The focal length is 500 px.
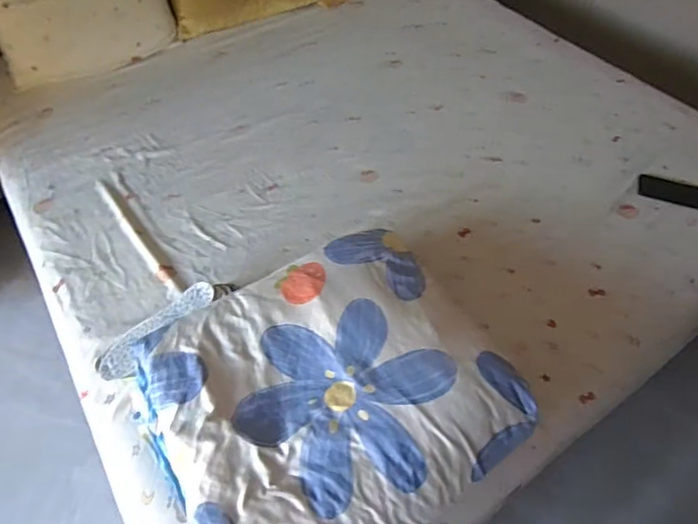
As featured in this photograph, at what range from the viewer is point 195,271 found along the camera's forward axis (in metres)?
1.143

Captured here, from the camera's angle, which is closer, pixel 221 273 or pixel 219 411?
pixel 219 411

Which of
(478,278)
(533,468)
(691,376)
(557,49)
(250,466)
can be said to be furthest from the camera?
(557,49)

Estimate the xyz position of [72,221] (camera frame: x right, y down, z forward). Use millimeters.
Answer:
(-688, -103, 1247)

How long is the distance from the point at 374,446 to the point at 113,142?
112.4cm

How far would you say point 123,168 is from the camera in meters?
1.341

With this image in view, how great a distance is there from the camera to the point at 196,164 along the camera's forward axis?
1.336m

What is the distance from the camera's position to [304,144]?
54.12 inches

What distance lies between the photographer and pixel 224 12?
166.6 centimetres

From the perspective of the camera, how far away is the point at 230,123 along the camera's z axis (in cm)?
143.7

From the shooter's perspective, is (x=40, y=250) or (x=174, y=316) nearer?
(x=174, y=316)

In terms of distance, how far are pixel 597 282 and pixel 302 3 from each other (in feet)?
4.463

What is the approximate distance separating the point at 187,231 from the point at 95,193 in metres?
0.302

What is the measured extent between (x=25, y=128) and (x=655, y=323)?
5.429ft

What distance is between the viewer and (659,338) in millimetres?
1061

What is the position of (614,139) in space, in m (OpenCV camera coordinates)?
(0.729, -0.336, 1.334)

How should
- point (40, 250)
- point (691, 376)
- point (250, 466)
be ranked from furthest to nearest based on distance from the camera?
point (691, 376)
point (40, 250)
point (250, 466)

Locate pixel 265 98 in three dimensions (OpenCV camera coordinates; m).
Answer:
(-0.256, -0.502, 1.502)

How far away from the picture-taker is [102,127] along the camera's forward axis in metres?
1.412

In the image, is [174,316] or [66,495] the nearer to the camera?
[174,316]

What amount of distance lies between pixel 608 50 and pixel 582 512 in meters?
1.752

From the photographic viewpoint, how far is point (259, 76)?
155.3 centimetres

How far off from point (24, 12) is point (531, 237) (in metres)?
1.508
